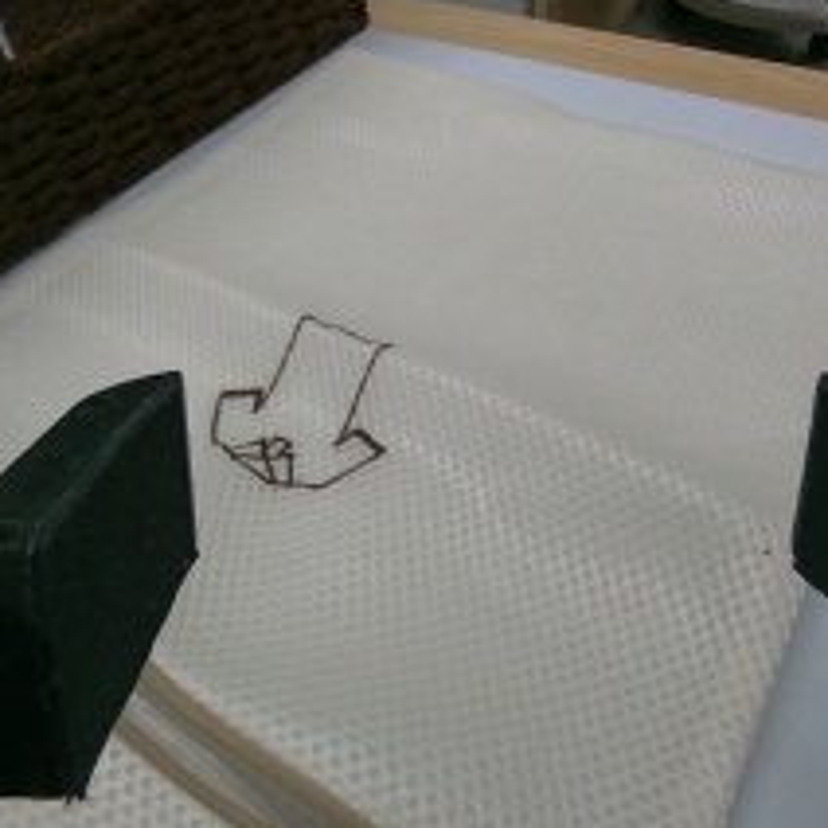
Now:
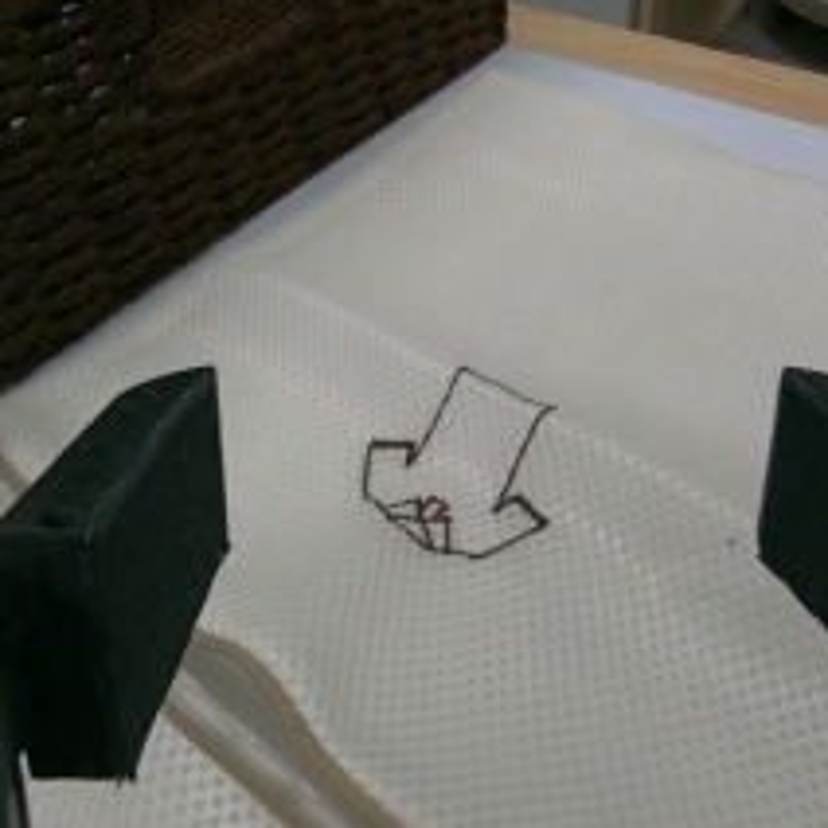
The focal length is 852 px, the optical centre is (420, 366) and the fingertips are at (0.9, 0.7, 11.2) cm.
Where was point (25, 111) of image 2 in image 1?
out of view
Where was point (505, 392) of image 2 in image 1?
[345, 334]
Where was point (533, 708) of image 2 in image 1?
[365, 616]
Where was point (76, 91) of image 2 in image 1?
out of view
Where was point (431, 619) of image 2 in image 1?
[271, 545]
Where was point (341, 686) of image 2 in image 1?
[181, 611]
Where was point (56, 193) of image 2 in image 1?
out of view
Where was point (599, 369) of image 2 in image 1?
[440, 310]
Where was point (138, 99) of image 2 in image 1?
out of view
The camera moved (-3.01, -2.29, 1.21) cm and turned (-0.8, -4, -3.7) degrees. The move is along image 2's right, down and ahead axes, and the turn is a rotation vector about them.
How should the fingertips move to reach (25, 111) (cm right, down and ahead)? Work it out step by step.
Match in image 1: out of view, so can't triangulate
Depth ≈ 26.0 cm
Right of the camera = (x − centre x) × depth / focal length = (25 − 420) × 26.0 / 852 = -12.1 cm
Down from the camera = (y − centre y) × depth / focal length = (111 − 366) × 26.0 / 852 = -7.8 cm
Offset = (right, down, depth) − fingertips = (-12.1, -7.8, 26.0) − (0.9, 0.7, 11.2) = (-13.0, -8.5, 14.8) cm
Is that point where the fingertips would close? no
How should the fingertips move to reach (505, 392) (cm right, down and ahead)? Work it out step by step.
Match in image 1: (345, 334)
Lens distortion: small
Without the rotation = (345, 334) rotated by (0.8, 4, 3.7) degrees = (407, 319)
Disparity in x = 407 − 505 = -98 px
Pixels from centre = 407 − 420 = -13 px
Depth = (focal length × move right − pixels from centre × move ahead) / disparity = (852 × (-3.01) − (-13) × 1.21) / (-98) = (-2564.52 − (-15.73)) / (-98) = -2548.79 / (-98) = 26.0 cm
Right of the camera = (x − centre x) × depth / focal length = (505 − 420) × 26.0 / 852 = 2.6 cm
Down from the camera = (y − centre y) × depth / focal length = (392 − 366) × 26.0 / 852 = 0.8 cm
Offset = (right, down, depth) − fingertips = (2.6, 0.8, 26.0) − (0.9, 0.7, 11.2) = (1.7, 0.1, 14.8) cm
Is that point where the fingertips would close? no
